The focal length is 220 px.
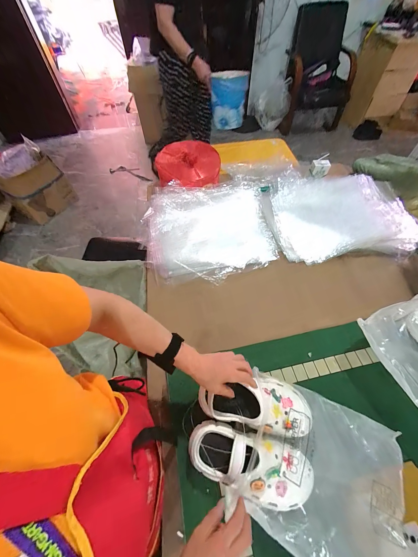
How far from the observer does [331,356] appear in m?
0.615

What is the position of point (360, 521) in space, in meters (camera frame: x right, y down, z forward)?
(0.302, 0.483, 0.443)

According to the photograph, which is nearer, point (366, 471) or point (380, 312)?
point (366, 471)

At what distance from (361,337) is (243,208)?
0.581m

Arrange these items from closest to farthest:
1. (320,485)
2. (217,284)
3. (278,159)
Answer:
1. (320,485)
2. (217,284)
3. (278,159)

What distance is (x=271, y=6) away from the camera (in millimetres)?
1825

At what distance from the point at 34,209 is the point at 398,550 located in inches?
100.83

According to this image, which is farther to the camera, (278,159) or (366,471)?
(278,159)

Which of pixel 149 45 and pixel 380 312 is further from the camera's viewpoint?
pixel 149 45

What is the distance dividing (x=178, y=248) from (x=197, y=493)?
0.645 m

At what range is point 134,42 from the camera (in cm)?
145.3

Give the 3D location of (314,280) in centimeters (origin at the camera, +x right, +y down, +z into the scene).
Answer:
(35.7, 0.5, 75.3)

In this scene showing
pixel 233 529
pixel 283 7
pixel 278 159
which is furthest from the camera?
pixel 283 7

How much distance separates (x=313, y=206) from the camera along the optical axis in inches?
33.62

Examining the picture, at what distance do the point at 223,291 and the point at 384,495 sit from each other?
22.54 inches

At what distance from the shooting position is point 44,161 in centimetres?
182.4

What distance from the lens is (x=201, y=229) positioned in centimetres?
81.8

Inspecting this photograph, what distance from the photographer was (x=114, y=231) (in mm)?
1905

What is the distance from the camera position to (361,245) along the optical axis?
794 mm

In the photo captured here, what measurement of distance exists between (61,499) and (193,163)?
0.996 meters

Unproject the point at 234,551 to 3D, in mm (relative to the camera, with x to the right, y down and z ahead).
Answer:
(37, 395, 322)

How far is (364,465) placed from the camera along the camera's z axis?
48.4cm

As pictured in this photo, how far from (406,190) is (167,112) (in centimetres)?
161.9
